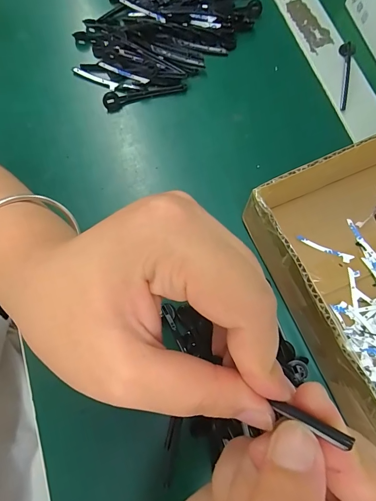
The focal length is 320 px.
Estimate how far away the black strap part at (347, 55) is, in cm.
28.8
